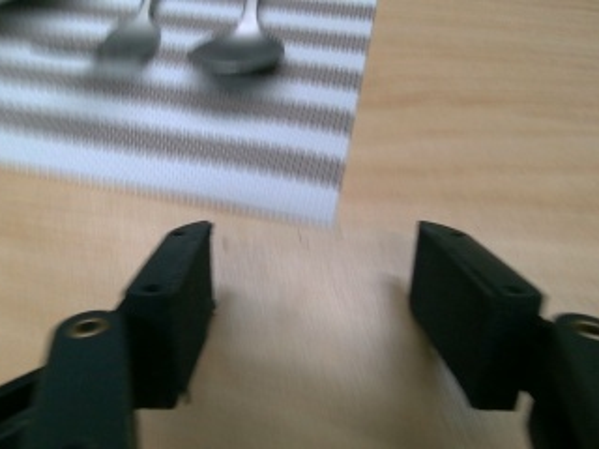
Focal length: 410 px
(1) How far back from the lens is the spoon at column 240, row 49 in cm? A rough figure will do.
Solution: about 16 centimetres
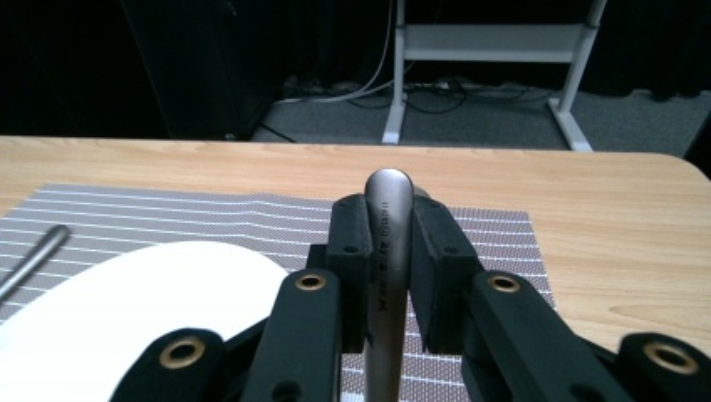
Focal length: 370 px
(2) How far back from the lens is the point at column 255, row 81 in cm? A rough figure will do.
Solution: about 158 centimetres
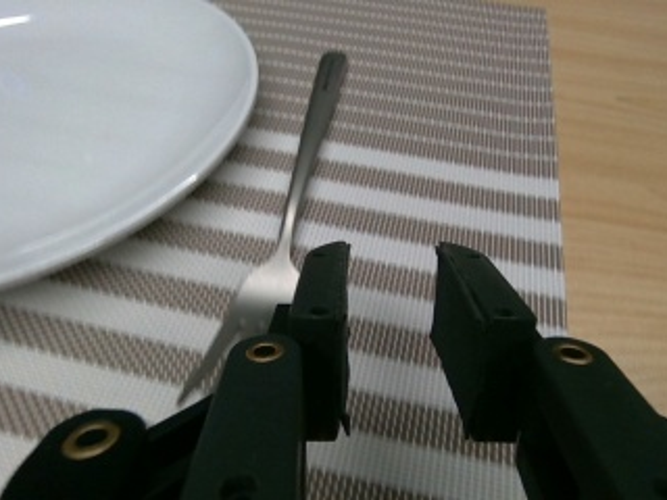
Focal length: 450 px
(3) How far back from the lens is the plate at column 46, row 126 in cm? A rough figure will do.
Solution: about 20 centimetres
